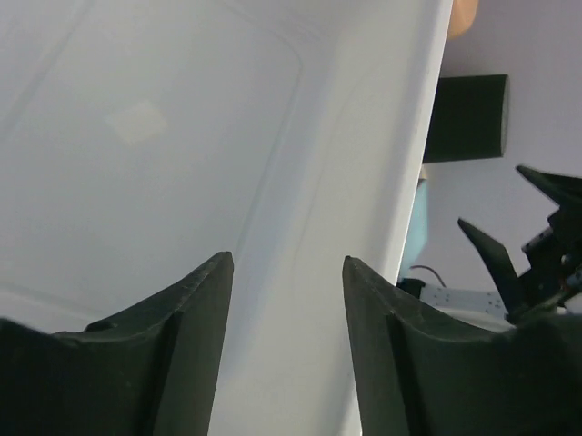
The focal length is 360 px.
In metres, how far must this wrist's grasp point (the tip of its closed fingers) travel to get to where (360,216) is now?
0.100

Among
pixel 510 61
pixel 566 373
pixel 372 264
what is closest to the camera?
pixel 566 373

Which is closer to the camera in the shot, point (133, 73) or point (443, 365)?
point (443, 365)

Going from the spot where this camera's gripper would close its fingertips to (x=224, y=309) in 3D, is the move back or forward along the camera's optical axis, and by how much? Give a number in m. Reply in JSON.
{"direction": "back", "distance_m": 0.022}

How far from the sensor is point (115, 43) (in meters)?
0.332

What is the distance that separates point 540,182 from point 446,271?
32.45 inches

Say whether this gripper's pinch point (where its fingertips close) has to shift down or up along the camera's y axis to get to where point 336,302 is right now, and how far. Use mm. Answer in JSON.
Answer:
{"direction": "down", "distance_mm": 35}

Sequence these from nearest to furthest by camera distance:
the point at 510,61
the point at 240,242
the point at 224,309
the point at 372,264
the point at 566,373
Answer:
1. the point at 566,373
2. the point at 224,309
3. the point at 372,264
4. the point at 240,242
5. the point at 510,61

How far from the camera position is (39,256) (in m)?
0.295

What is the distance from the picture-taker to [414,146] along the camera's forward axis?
0.734 feet

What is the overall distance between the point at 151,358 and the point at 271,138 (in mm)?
329

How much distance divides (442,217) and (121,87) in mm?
988

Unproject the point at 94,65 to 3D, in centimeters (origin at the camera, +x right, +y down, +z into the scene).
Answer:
(-17.8, -13.9, 31.9)

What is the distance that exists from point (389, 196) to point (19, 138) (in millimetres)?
285

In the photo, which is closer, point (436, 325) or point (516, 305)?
point (436, 325)

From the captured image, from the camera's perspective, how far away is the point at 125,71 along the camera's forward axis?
1.127 ft

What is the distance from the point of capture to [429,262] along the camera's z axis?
116.6cm

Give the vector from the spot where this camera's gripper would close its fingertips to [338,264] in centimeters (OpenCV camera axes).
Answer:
(3.4, 1.3, 8.7)

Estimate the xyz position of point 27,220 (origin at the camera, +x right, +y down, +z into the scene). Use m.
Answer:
(-0.214, 0.001, 0.286)

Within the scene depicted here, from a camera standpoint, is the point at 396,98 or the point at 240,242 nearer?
the point at 396,98

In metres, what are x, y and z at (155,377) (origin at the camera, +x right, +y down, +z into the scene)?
(-0.024, 0.028, 0.063)

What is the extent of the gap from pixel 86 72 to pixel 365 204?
273 millimetres

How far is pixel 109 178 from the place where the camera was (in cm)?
33.9

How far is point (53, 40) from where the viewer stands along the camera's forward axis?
29.1 cm

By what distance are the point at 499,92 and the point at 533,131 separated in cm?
23.0

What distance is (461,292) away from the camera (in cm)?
76.0

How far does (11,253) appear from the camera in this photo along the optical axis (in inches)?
10.95
